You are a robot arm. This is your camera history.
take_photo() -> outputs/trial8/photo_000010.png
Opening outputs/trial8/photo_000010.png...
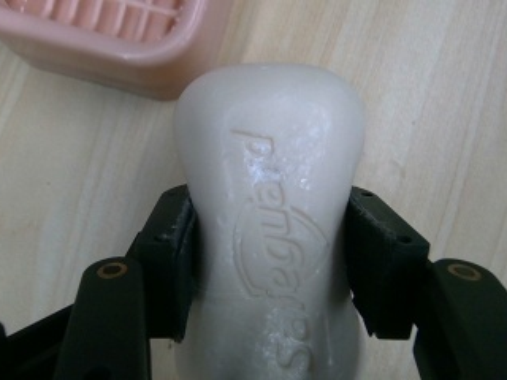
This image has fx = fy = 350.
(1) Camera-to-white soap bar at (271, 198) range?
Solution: Approximately 7.6 cm.
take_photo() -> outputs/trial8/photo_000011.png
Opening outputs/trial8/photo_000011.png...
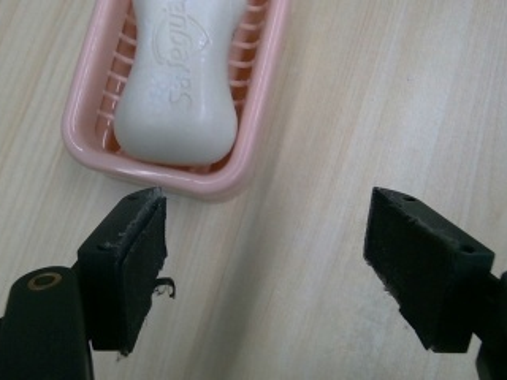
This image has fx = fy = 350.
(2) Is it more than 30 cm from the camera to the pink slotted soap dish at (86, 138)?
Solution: No
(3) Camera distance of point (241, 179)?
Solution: I'd estimate 14.6 cm.
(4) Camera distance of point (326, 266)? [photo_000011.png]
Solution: Somewhere near 17.2 cm.
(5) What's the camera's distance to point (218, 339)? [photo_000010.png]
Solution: It's roughly 7.3 cm from the lens.
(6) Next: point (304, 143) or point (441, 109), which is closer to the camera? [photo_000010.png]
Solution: Looks like point (304, 143).
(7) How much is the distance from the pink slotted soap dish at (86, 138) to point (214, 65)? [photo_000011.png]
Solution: Just about 6.6 cm.
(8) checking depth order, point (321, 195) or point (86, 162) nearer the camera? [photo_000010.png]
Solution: Point (321, 195) is closer.
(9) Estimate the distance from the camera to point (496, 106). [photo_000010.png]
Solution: About 14.4 cm from the camera.
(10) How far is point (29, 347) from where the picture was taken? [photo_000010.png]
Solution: I'd estimate 6.0 cm.
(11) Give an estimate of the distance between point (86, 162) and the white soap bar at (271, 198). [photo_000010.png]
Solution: 9.4 cm or so.
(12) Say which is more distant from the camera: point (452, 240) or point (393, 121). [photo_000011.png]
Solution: It would be point (393, 121).
